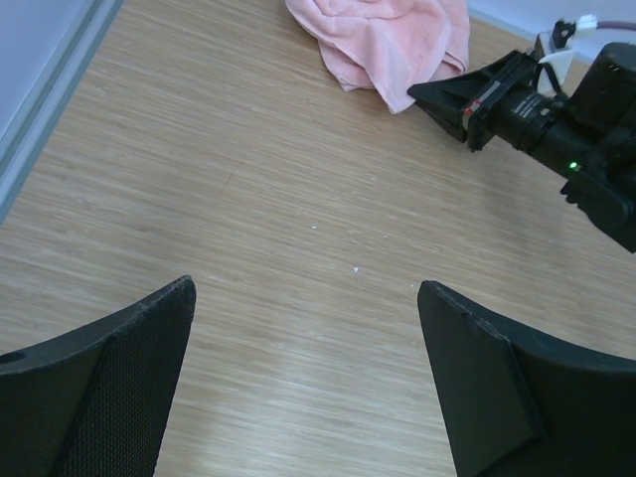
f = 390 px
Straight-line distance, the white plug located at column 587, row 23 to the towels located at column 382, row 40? 21.0 cm.
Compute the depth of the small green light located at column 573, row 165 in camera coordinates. 36.4 cm.
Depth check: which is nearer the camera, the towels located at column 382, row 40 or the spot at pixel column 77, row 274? The spot at pixel column 77, row 274.
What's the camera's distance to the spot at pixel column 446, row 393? 12.3 cm.
